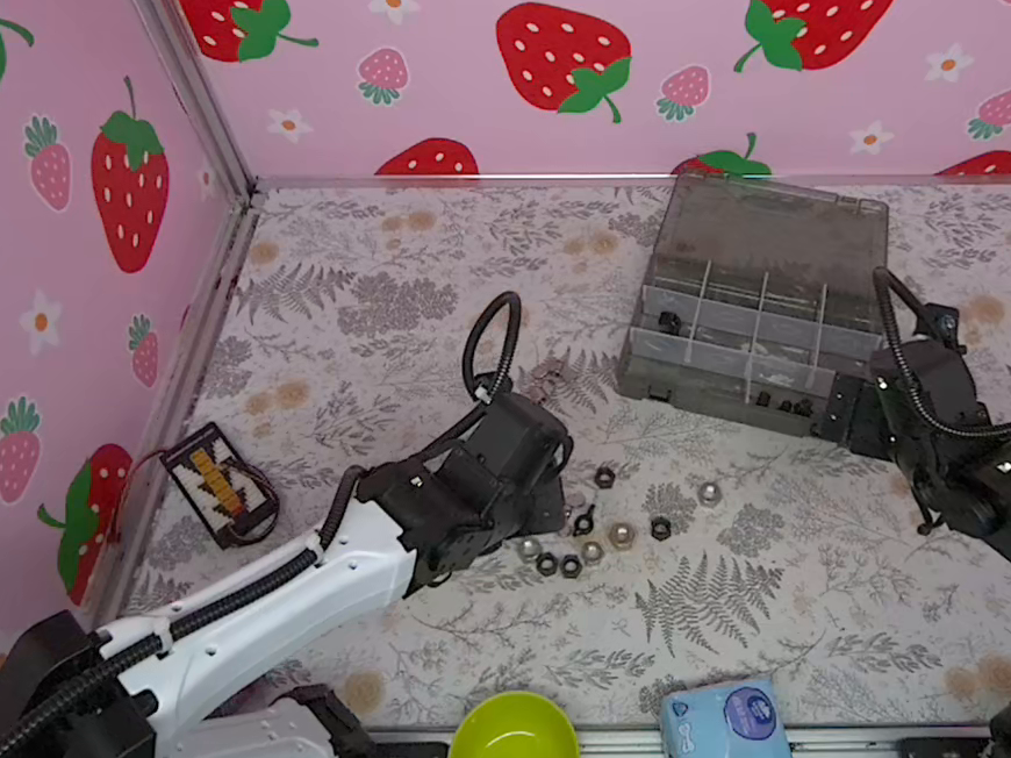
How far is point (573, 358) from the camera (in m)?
1.048
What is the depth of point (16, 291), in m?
0.827
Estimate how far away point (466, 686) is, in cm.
81.4
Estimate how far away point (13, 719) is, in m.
0.419
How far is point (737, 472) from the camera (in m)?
0.951
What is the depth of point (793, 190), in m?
1.229
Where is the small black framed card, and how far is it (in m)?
(214, 479), 0.926 m
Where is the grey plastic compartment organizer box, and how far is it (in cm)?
(768, 274), 114.9 cm
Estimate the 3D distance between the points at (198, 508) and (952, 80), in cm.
106.8
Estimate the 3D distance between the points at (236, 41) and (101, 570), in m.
0.646
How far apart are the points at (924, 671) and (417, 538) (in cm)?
54.8
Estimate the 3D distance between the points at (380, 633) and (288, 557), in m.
0.388
